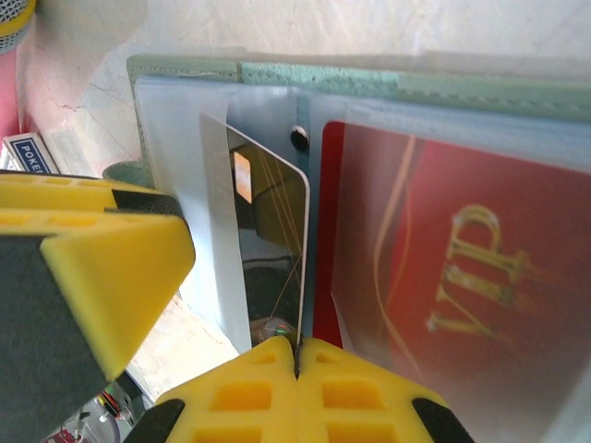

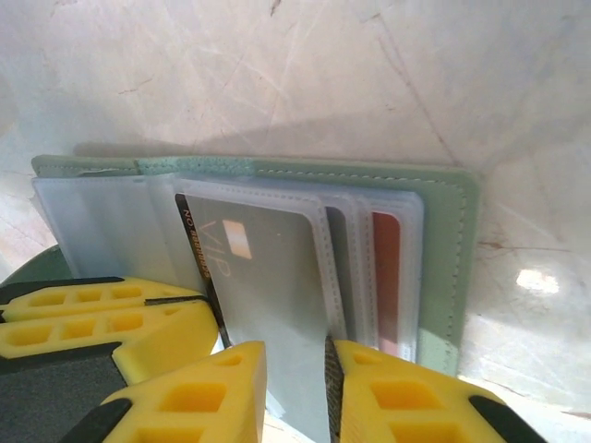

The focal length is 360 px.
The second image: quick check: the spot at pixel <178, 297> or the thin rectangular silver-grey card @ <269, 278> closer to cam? thin rectangular silver-grey card @ <269, 278>
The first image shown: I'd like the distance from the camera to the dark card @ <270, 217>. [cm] 10.1
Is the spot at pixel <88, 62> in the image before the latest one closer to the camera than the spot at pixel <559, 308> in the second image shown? nope
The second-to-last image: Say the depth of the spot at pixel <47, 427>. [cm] 8.0
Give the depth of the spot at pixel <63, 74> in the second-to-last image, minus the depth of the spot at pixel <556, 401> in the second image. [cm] 7.2
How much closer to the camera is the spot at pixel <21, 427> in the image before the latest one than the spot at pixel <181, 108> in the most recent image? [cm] 3.2
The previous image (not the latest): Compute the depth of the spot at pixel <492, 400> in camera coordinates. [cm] 7.4
